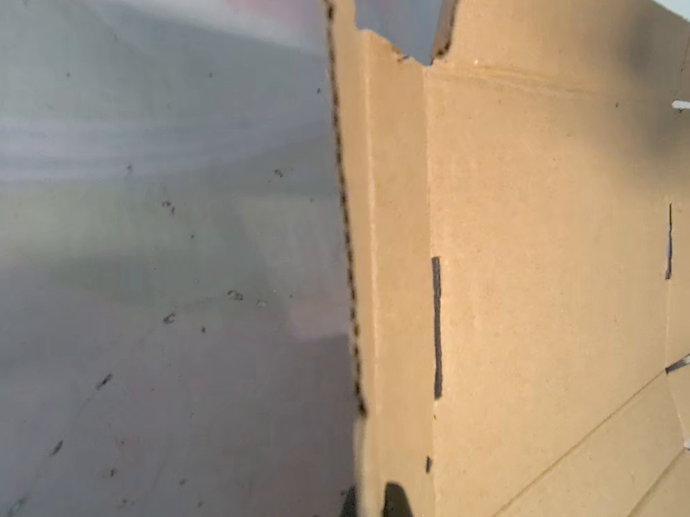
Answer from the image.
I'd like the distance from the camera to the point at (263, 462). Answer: around 0.148 meters
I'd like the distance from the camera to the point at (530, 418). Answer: around 0.164 meters
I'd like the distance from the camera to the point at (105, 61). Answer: around 0.161 meters
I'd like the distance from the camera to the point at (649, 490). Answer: around 0.221 meters
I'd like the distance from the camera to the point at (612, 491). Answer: around 0.199 meters
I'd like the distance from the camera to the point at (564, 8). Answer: around 0.148 meters
